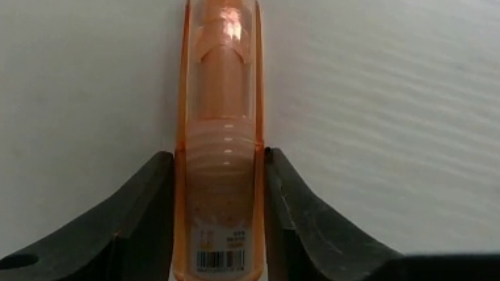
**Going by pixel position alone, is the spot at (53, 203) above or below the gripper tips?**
below

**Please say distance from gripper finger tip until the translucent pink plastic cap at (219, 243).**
approximately 2.2 centimetres

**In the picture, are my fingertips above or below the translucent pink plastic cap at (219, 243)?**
above

